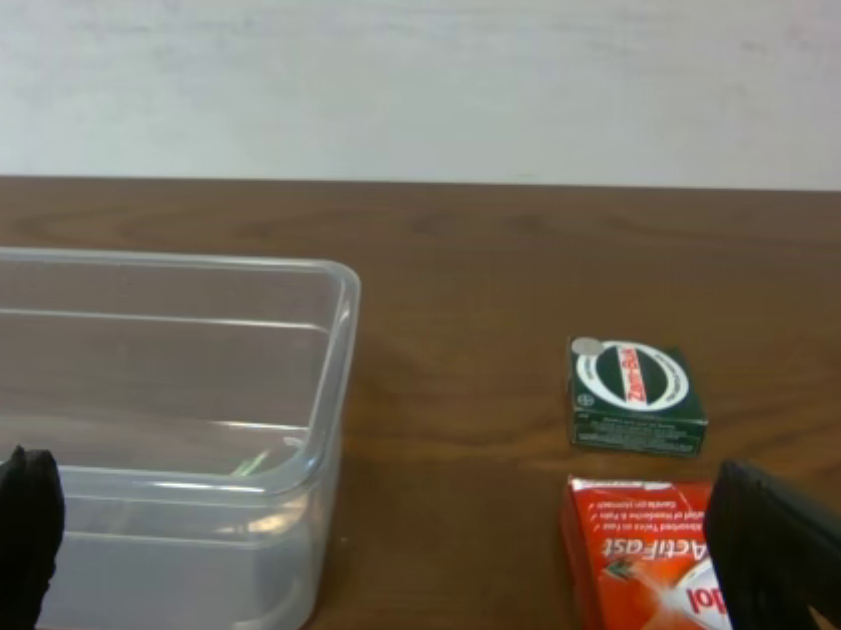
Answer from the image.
**Does the small box at pixel (633, 396) come in wider than 2.5 centimeters? Write 1 for yes and 0 for no.**
1

**Which way across the photo must the small box at pixel (633, 396) be dragged so that it reaches the container at pixel (155, 364)? Answer right or left.**
Left

